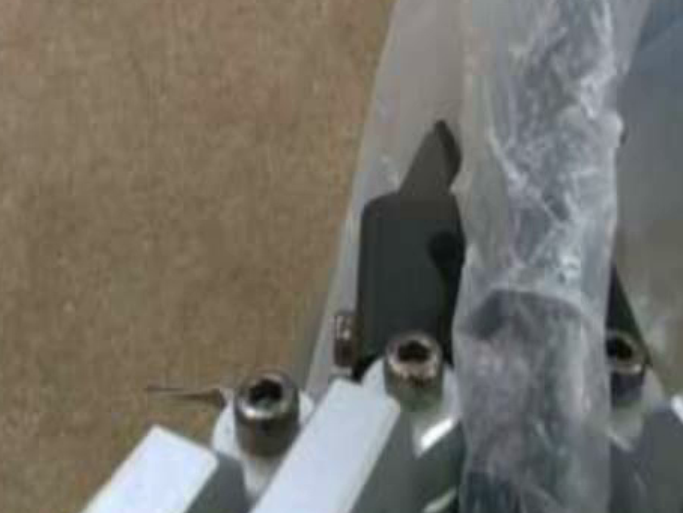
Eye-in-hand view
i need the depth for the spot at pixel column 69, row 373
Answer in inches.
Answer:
roughly 14.7 inches
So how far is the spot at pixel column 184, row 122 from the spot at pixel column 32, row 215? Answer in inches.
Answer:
roughly 3.5 inches
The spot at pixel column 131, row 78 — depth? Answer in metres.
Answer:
roughly 0.433 metres
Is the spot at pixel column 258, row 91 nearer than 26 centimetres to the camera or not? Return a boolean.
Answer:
false
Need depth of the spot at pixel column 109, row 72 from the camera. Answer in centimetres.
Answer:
roughly 43.3 centimetres
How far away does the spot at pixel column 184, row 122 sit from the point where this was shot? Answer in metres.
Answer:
roughly 0.427 metres
